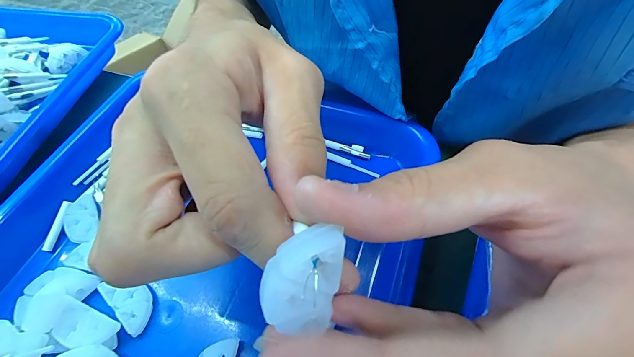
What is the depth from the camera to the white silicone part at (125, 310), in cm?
18.7
